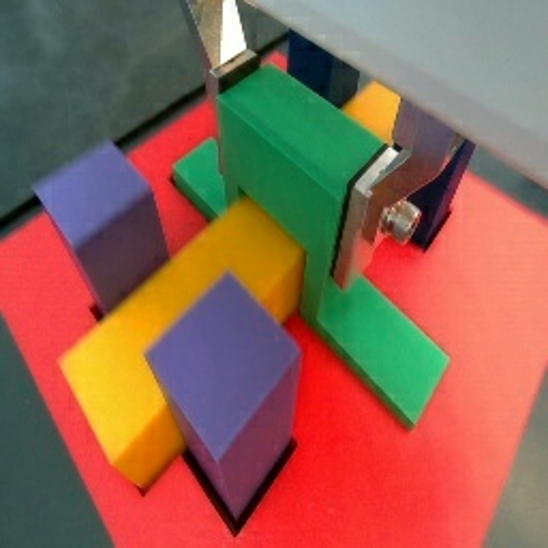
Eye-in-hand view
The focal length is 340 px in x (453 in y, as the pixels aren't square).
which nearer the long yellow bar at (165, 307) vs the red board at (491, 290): the long yellow bar
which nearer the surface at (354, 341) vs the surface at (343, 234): the surface at (343, 234)
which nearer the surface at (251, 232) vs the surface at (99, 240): the surface at (99, 240)
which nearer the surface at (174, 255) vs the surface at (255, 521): the surface at (255, 521)
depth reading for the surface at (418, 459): 127 millimeters
